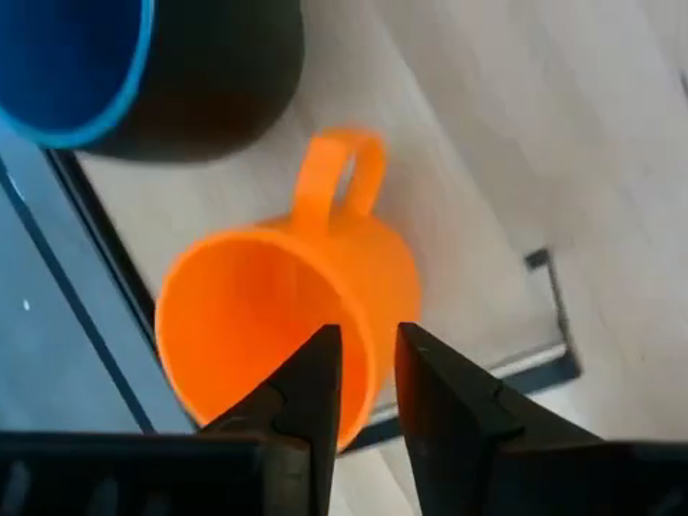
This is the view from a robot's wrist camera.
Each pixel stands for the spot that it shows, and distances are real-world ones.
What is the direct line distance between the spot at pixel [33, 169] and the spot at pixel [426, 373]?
Roughly 79.9 inches

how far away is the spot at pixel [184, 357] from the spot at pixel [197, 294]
Roughly 1.0 inches

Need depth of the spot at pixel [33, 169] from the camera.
Roughly 66.6 inches

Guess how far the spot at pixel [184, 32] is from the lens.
Roughly 5.2 inches

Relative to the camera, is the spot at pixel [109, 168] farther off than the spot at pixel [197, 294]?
Yes

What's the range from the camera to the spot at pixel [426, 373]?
Roughly 3.2 inches

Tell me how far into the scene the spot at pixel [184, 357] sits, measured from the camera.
Roughly 6.9 inches

